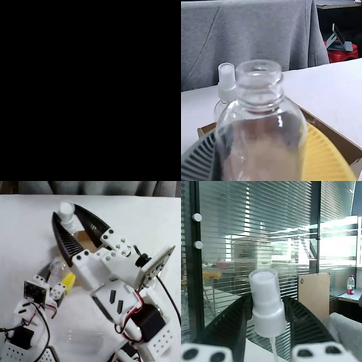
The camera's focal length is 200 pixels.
(1) Distance of the spot at (324,166) from the lens in inches? Just the number.
Solution: 3.5
(2) delta depth the spot at (293,63) vs the spot at (183,34) in inches? Just the number.
Solution: 5.8
(3) in the picture how much farther away the spot at (326,3) is than the spot at (199,6)
Measure in inches. Just the number.
Solution: 42.6
(4) What's farther from the viewpoint: the spot at (328,131) or the spot at (202,12)?
Solution: spot at (202,12)
(5) Estimate the real-world distance between the spot at (183,34) and the spot at (293,63). Measure in inches. Just the number.
Solution: 11.1
